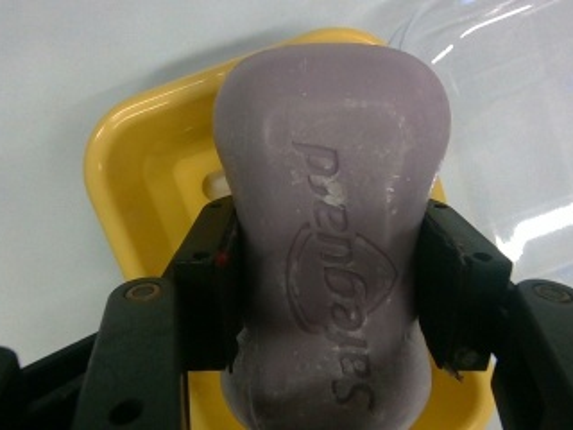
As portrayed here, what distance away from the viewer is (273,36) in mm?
135

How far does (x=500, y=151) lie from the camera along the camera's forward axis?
0.141 metres

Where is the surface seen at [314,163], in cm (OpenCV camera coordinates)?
(0.5, -0.9, 6.9)

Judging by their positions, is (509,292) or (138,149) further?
(138,149)

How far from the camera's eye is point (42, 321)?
0.152 metres

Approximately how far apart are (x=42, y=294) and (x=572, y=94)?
211 mm

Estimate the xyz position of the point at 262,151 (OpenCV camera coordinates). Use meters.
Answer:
(-0.004, -0.012, 0.071)

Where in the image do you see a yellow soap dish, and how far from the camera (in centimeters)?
[142,180], 12.6 centimeters

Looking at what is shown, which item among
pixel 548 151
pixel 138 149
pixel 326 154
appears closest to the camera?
pixel 326 154

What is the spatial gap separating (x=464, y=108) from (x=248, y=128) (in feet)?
0.327

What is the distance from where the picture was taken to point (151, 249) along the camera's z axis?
0.122 m

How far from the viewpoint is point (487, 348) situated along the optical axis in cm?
7.3

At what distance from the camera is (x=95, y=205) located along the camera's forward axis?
0.106m

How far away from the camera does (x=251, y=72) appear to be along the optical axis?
0.244ft

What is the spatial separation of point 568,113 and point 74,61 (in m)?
0.177

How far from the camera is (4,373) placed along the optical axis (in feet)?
0.175

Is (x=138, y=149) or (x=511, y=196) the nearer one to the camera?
(x=138, y=149)

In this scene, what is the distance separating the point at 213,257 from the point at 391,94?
0.043 m
